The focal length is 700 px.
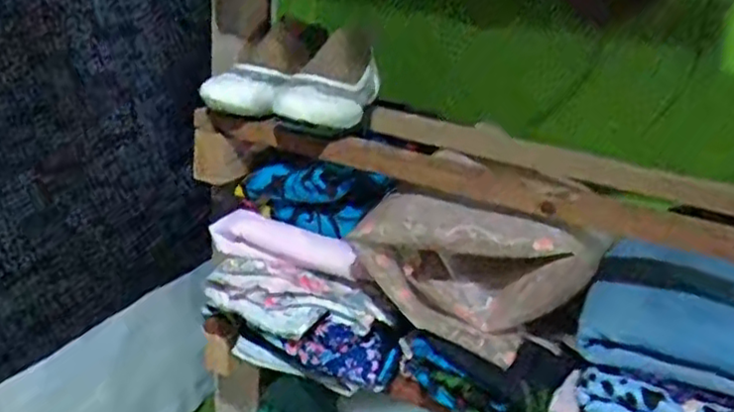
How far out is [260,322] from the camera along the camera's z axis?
0.736m

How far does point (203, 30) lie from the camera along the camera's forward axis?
81.3 centimetres

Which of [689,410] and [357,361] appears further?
[357,361]

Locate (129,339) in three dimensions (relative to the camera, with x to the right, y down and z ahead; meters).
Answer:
(-0.299, 0.168, 0.880)

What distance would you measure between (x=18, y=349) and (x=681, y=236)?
0.646 metres

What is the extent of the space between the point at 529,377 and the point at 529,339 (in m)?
0.037

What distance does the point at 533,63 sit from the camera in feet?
2.438

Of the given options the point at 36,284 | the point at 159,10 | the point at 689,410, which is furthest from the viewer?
the point at 159,10

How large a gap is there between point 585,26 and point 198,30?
434mm

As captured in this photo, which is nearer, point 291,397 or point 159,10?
point 159,10

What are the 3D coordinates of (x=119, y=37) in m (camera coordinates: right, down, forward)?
(-0.261, -0.179, 0.739)

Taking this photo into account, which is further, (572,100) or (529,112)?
(529,112)

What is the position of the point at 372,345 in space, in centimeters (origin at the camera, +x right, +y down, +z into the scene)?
(0.6, 14.2, 71.5)

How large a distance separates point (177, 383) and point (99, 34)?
0.498m

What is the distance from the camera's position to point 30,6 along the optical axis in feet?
2.093

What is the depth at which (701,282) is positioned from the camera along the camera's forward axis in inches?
27.40

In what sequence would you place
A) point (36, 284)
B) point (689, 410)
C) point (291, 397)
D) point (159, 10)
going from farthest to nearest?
point (291, 397)
point (159, 10)
point (36, 284)
point (689, 410)

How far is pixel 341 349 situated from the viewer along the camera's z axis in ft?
2.338

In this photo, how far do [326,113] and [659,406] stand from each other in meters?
0.384

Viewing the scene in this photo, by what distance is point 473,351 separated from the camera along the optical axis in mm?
645

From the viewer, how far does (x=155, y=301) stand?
916mm

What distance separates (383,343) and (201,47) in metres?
0.401

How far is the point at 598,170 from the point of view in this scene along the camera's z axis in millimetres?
793
